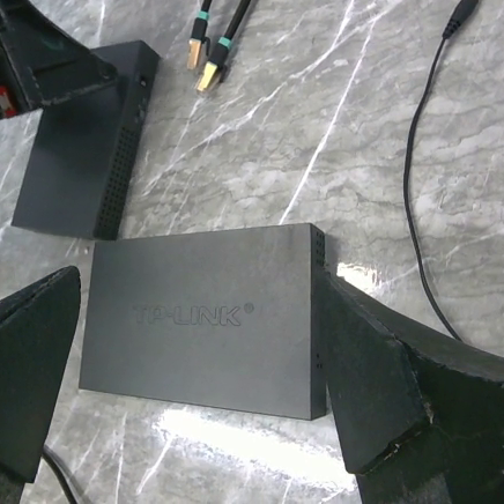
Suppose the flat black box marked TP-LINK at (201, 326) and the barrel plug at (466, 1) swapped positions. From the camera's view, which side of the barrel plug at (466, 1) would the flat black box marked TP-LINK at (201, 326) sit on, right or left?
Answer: Right
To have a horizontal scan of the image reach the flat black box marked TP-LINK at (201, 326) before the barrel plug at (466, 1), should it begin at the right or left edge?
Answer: Left
